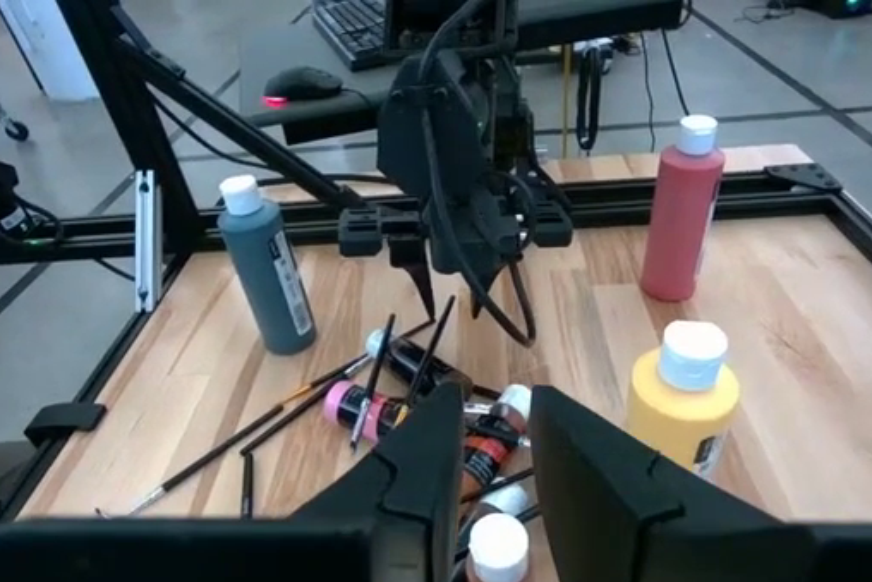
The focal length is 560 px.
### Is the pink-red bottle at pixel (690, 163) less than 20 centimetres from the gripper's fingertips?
no

